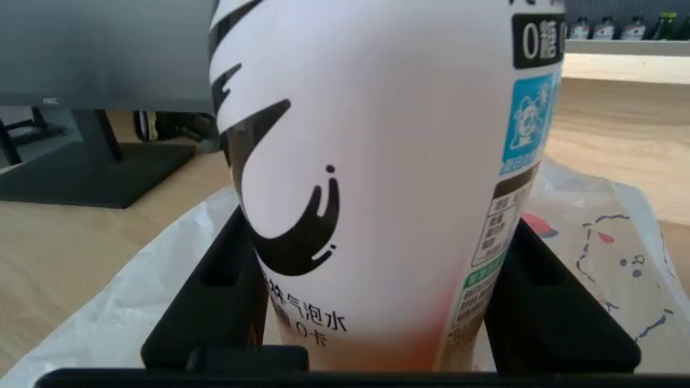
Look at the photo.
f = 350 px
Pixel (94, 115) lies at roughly 48 centimetres from the camera.
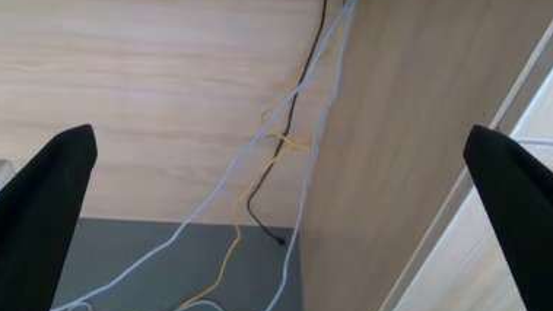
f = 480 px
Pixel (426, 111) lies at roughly 48 centimetres from the camera.
